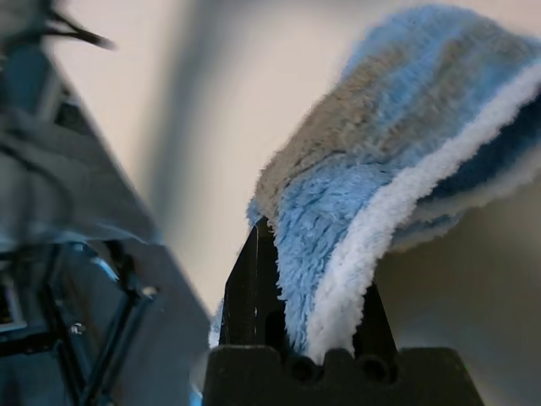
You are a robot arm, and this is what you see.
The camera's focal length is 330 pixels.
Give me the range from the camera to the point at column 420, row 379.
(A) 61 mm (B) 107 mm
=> A
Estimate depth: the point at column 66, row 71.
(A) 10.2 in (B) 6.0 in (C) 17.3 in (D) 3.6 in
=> C
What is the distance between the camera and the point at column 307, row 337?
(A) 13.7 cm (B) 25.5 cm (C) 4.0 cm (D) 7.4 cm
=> D
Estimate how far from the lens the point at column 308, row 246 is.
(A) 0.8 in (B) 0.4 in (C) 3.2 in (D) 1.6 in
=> C
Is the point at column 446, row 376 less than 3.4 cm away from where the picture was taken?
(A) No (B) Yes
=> A
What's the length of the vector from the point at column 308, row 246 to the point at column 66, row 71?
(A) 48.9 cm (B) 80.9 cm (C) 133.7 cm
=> A
